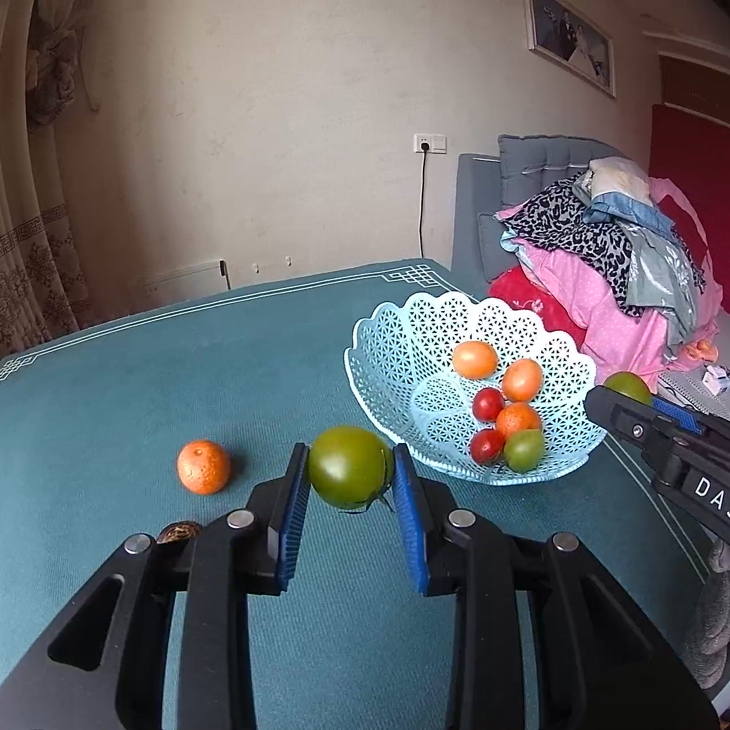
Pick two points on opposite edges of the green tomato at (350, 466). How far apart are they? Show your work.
Actual span ≈ 2.9 cm
Edges: (343, 510), (357, 426)
Apparent span = √((357 - 343)² + (510 - 426)²) = 85 px
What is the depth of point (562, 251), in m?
1.11
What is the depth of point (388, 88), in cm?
109.3
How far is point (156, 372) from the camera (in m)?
0.34
